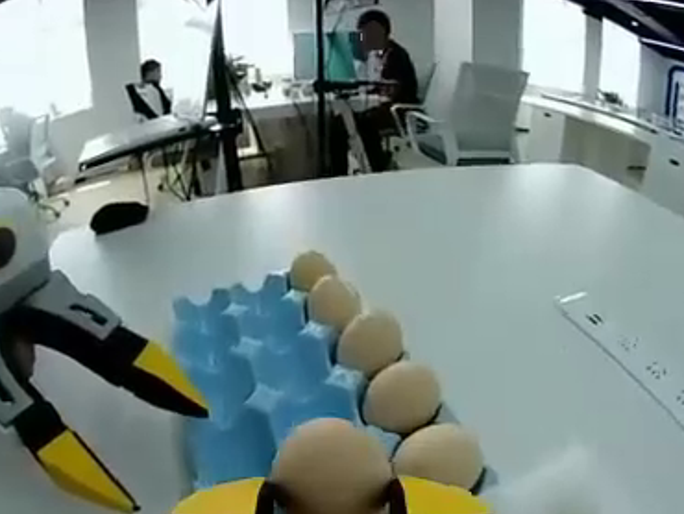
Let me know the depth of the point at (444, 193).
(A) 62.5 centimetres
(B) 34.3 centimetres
A

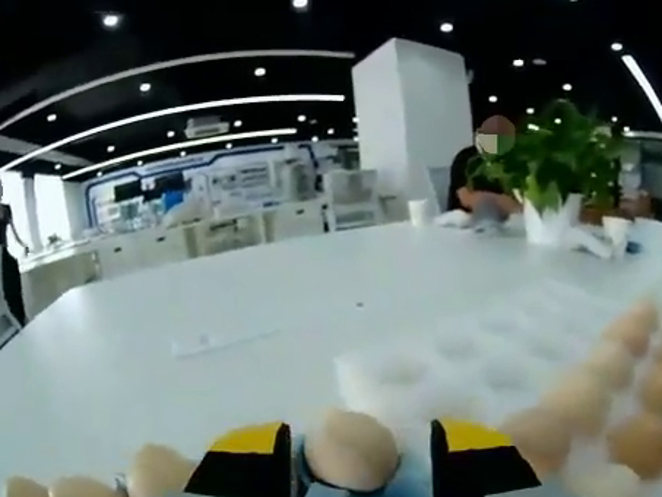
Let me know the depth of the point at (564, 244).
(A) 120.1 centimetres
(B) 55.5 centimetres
B

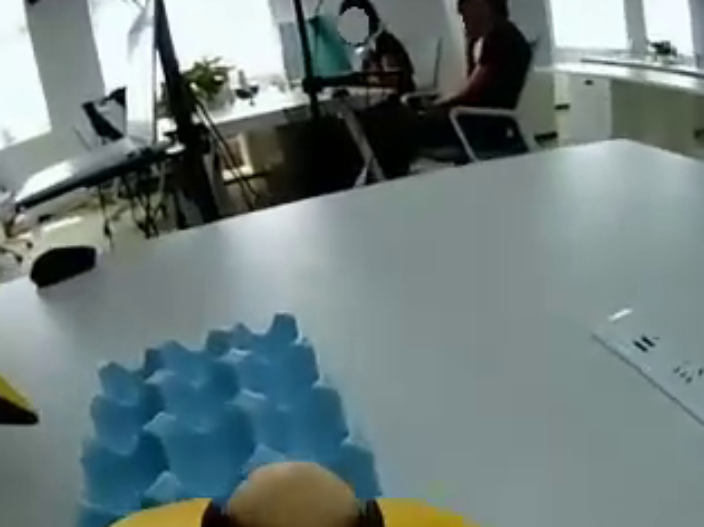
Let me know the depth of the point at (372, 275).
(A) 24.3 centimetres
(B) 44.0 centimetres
B

